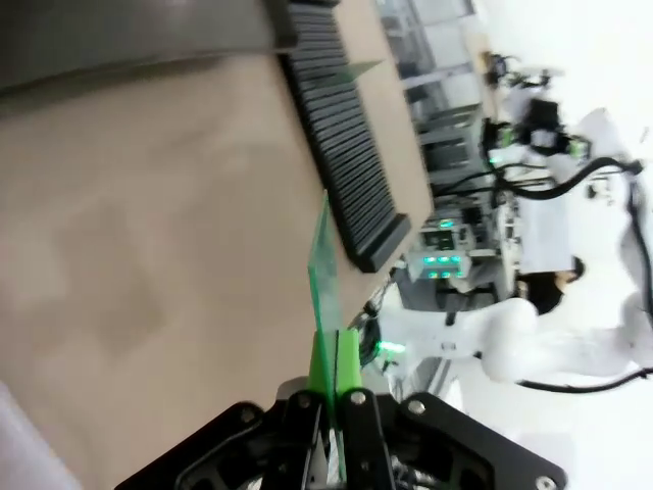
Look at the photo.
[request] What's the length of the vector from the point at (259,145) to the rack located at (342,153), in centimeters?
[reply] 16 cm
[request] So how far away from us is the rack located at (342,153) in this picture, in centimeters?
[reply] 58 cm
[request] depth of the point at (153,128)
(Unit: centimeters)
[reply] 33 cm
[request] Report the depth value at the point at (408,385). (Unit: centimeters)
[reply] 112 cm
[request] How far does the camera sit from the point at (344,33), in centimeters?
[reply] 63 cm
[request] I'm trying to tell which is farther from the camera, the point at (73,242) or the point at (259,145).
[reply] the point at (259,145)
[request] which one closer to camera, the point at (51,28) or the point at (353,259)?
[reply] the point at (51,28)
